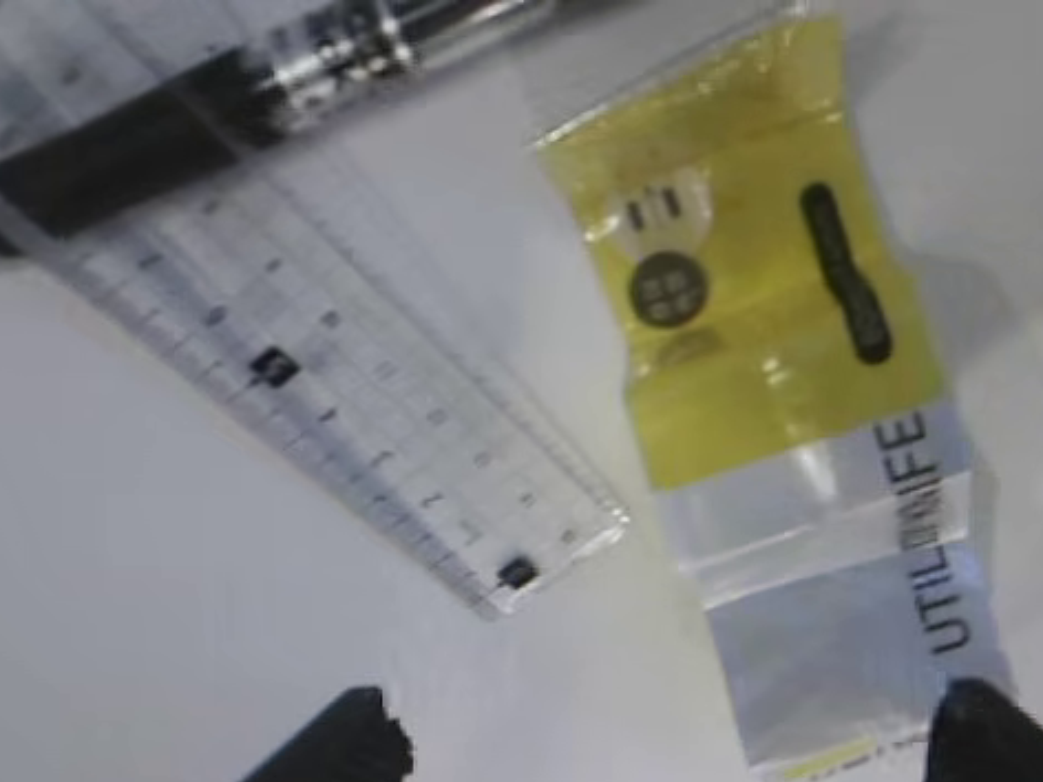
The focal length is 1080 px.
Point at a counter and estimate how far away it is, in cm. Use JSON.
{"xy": [222, 641], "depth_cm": 17.5}
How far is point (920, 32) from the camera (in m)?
0.144
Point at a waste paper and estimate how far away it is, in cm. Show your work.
Position in the image: (796, 418)
Edges: (632, 424), (930, 324)
Span in pixels = sqrt((930 - 632)**2 + (424 - 324)**2) = 314 px
Real span ~ 4.0 cm
Depth = focal length * real span / span in pixels = 1080 * 4.0 / 314 = 13.8 cm
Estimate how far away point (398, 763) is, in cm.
11.4
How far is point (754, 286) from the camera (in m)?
0.148
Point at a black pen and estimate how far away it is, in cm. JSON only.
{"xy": [204, 120], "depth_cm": 13.0}
